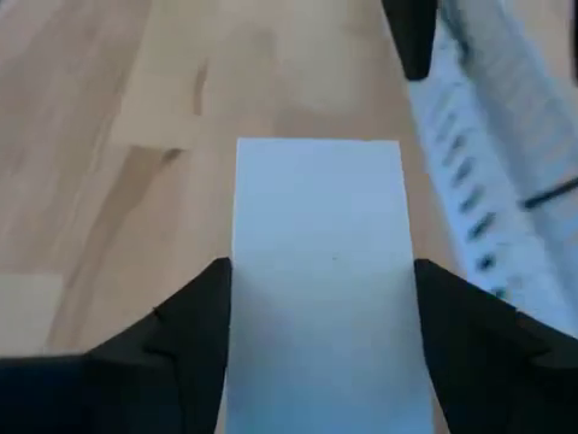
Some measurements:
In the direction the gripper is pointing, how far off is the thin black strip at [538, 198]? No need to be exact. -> 10 cm
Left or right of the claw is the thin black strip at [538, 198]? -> right
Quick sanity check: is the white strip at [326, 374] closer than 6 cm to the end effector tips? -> yes
